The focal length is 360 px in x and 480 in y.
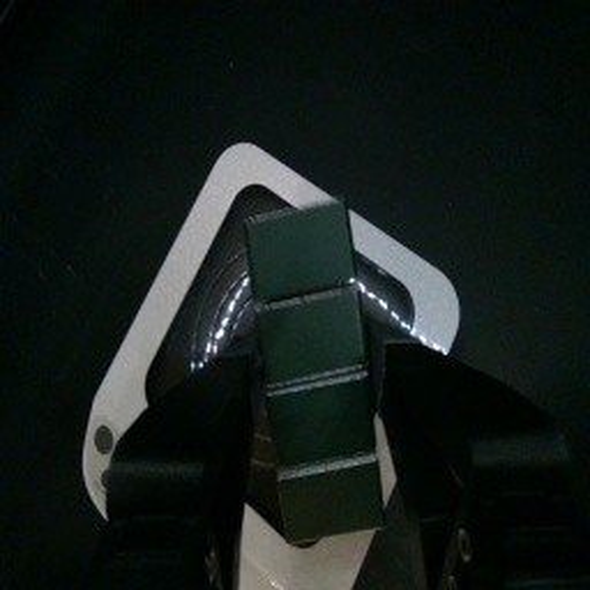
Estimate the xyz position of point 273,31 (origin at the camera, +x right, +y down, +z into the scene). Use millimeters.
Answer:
(-18, -147, 269)

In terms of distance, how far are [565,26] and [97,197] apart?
333 mm

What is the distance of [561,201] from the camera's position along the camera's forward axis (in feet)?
0.702

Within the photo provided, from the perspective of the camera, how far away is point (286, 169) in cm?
21.3

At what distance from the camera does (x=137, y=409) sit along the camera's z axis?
0.656 ft

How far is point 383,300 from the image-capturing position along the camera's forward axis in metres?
0.196

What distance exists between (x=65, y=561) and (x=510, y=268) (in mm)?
296

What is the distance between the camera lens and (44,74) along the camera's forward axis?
0.295m

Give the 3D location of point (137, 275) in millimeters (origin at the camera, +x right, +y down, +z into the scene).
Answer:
(-109, -9, 247)

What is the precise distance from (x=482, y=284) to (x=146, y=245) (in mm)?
218

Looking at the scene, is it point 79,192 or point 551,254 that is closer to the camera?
point 551,254

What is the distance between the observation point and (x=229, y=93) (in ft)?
0.868

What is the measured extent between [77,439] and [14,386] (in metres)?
0.058

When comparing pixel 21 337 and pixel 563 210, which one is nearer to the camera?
pixel 563 210

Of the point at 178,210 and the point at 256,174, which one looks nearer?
the point at 256,174

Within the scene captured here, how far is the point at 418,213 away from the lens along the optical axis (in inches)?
8.88

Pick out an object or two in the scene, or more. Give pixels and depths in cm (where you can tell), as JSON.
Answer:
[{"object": "green sushi roll", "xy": [305, 349]}, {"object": "white stove", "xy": [164, 372], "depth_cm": 20.5}]

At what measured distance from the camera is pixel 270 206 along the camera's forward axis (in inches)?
8.44
